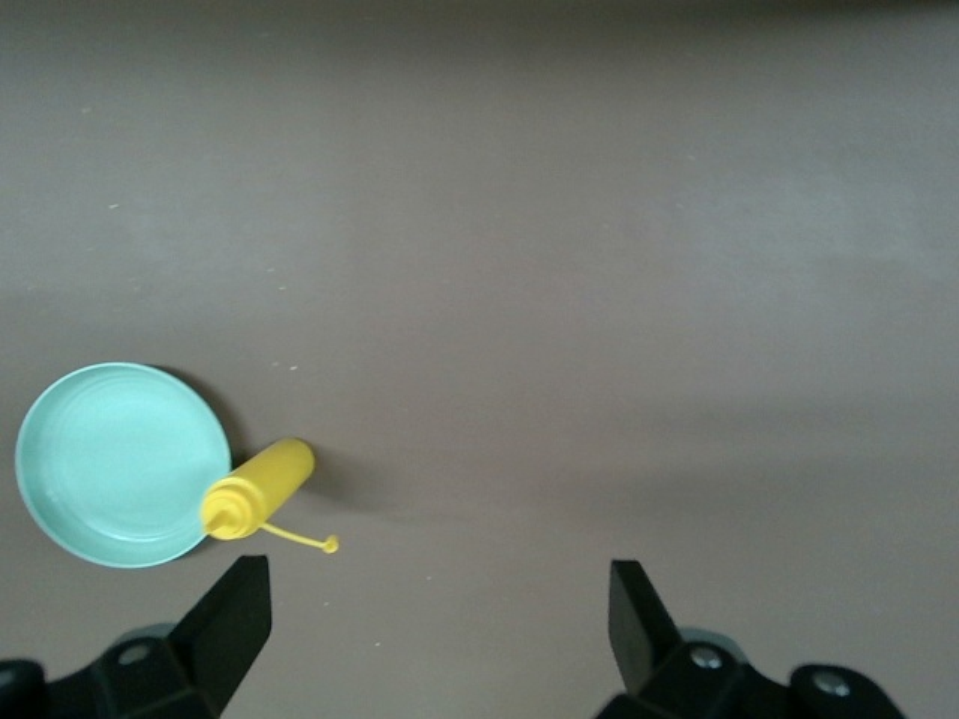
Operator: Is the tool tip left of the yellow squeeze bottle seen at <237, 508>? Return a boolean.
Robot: false
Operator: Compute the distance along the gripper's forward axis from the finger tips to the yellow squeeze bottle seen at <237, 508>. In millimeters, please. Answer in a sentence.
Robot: Looking down the gripper's axis, the fingertips are behind the yellow squeeze bottle seen at <237, 508> by 244 millimeters.
